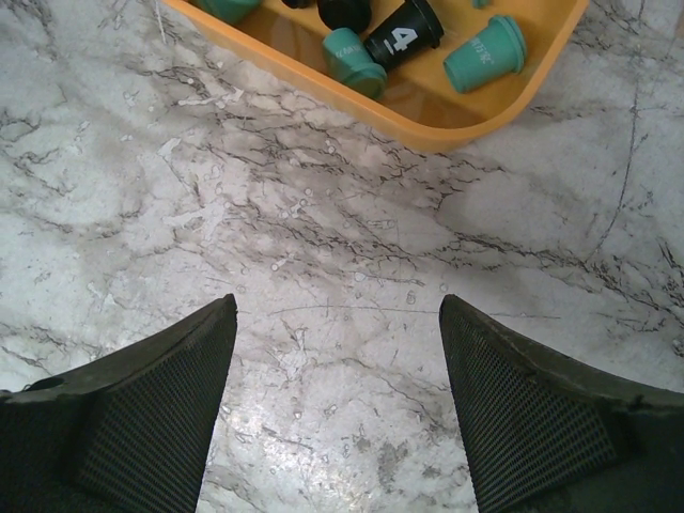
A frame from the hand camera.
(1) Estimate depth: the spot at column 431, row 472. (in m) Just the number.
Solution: 0.267
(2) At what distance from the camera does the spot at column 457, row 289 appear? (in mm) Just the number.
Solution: 272
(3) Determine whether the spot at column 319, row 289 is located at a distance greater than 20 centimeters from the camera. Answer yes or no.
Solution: Yes.
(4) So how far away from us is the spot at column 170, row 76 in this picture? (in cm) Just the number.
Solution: 29.6
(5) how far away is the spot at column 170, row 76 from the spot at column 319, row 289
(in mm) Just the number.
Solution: 185
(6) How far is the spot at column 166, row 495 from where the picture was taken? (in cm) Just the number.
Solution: 9.3
